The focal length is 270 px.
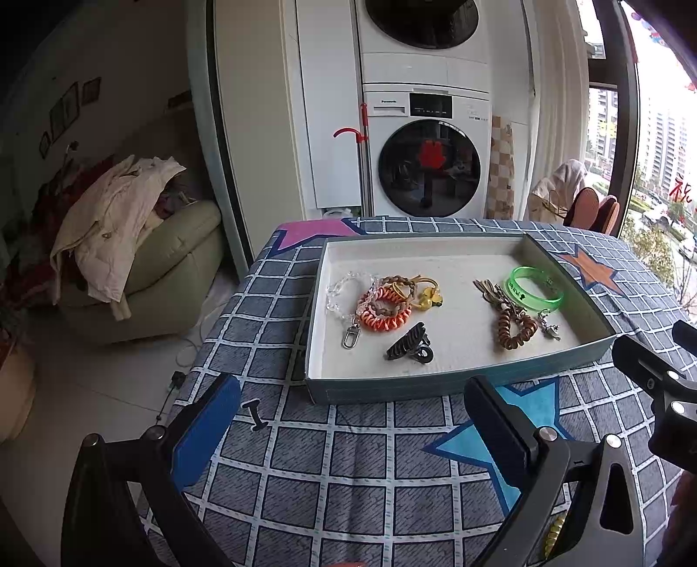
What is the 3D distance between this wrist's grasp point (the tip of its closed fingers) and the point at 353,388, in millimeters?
52

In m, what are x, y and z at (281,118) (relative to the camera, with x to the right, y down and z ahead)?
(-0.241, -0.620, 0.757)

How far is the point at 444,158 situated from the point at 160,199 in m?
1.234

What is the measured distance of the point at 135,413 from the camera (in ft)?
2.335

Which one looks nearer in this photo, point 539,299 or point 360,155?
point 539,299

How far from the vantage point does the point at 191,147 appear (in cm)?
87.9

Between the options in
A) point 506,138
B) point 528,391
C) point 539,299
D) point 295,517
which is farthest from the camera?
point 506,138

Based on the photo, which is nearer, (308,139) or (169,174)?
(169,174)

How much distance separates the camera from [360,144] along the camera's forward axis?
88.9 cm

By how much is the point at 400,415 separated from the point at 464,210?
50.40 inches

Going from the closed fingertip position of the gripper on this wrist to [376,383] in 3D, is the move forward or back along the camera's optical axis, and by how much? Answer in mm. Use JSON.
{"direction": "forward", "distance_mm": 40}

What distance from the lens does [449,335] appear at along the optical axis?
9.22 inches

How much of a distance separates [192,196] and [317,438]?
46.88 inches

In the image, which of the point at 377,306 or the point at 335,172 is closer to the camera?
the point at 377,306

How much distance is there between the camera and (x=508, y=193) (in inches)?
46.48

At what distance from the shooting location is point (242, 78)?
2.113 feet

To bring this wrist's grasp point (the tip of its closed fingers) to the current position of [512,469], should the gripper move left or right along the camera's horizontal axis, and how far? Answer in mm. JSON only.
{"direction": "right", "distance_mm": 50}

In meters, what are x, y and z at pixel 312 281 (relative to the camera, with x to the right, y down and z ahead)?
(-0.048, -0.020, 0.326)

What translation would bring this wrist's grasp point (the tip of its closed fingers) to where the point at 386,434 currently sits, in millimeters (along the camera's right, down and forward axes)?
(25, 60, 39)

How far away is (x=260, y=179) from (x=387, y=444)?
98.5 centimetres

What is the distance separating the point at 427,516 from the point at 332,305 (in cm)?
21.3

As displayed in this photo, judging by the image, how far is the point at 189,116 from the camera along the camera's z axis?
95.9 cm

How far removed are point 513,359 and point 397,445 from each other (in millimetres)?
128

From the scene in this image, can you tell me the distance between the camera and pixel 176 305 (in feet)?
2.663

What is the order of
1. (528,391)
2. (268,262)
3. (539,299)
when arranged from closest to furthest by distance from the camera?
(528,391) → (539,299) → (268,262)

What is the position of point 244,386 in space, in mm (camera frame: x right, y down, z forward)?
(-93, 77, 212)

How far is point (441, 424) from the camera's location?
0.171 meters
